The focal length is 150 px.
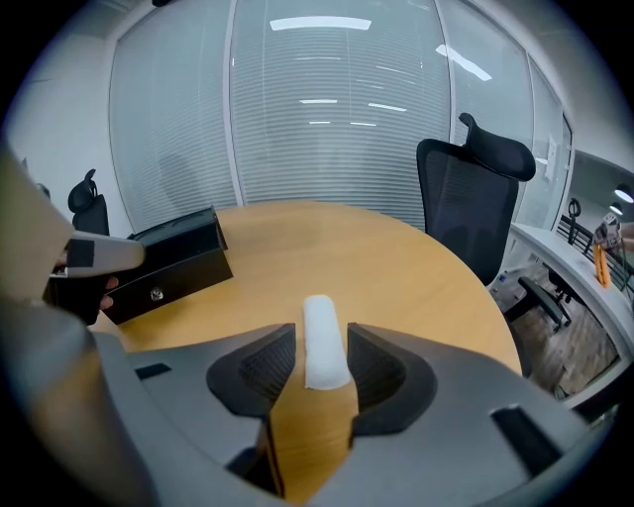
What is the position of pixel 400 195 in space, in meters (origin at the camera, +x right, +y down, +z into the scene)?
(0.402, -0.290, 0.676)

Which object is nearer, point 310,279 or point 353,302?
point 353,302

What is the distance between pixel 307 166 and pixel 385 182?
37.4cm

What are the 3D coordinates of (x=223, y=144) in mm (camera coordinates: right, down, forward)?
(-447, -501, 526)

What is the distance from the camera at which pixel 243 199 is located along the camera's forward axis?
2.196ft

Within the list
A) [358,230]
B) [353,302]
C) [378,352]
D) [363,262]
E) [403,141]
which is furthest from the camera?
[403,141]

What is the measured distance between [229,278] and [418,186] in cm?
86.2

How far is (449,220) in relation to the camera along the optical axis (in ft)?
1.256

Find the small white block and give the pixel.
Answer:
[322, 342]

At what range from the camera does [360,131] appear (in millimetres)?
529

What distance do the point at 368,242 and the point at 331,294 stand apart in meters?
0.165

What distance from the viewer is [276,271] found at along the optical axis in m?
0.231

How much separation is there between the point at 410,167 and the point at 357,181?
0.280 metres

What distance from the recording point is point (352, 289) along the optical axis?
0.196 m

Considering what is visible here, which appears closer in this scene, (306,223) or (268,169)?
(306,223)

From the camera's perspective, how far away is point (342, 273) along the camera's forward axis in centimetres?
22.5

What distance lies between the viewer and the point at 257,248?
0.298 meters

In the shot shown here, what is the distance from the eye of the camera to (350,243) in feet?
1.001
